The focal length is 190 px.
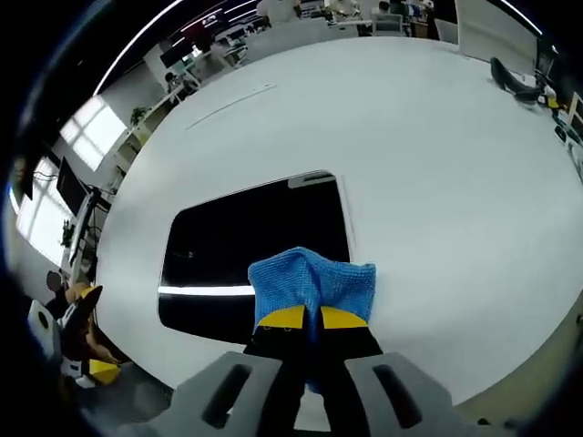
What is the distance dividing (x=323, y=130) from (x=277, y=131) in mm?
74

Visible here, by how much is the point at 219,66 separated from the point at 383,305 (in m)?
2.25

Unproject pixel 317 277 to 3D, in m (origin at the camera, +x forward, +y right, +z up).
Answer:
(0.111, 0.009, -0.033)

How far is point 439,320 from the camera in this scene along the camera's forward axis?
10.3cm

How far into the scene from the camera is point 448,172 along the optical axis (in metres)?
0.15

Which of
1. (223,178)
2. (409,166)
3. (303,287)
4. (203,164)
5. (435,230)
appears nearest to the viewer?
(303,287)

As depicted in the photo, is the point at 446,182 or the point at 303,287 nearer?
the point at 303,287

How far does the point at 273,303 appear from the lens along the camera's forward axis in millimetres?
122

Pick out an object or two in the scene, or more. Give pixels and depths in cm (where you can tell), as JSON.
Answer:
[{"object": "mirror", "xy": [246, 236]}, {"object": "blue cloth", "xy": [311, 279], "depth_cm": 11.4}]

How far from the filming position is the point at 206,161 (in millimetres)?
289

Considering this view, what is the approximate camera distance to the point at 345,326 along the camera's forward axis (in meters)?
0.08

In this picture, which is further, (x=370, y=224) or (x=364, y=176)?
(x=364, y=176)

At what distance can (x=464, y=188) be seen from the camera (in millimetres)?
140

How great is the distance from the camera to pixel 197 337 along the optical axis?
0.484 feet

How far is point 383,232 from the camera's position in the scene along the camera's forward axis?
0.15m

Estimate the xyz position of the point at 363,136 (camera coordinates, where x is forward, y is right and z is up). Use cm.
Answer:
(20.8, 7.6, 10.4)

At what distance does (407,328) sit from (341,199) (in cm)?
12.3

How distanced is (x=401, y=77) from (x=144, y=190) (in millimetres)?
645
